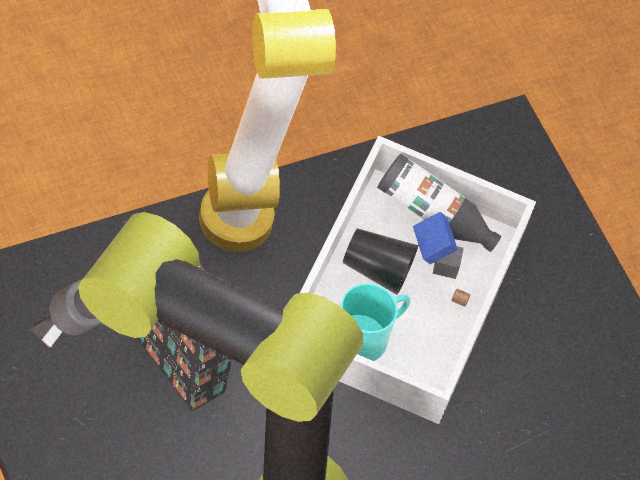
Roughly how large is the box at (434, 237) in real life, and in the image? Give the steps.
Actual size: about 6.5 cm
Edge pixels: (428, 218), (441, 258)
Apparent size = sqrt((441 - 428)^2 + (258 - 218)^2) = 42 px
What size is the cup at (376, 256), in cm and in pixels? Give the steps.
Actual size: about 9.6 cm
Edge pixels: (349, 245), (408, 270)
Apparent size = sqrt((408 - 349)^2 + (270 - 245)^2) = 64 px
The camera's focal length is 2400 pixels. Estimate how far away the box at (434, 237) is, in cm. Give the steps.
Distance from the camera = focal length * actual size / apparent size = 2400 * 6.5 / 42 = 371.4 cm
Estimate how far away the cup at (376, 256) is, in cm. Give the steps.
Distance from the camera = focal length * actual size / apparent size = 2400 * 9.6 / 64 = 360.0 cm
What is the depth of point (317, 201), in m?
3.684
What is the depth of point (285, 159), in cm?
455.8
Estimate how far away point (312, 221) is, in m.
3.664
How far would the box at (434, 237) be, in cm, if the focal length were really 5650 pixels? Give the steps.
Distance from the camera = focal length * actual size / apparent size = 5650 * 6.5 / 42 = 874.4 cm
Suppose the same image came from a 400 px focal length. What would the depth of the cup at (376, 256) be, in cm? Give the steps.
Distance from the camera = focal length * actual size / apparent size = 400 * 9.6 / 64 = 60.0 cm
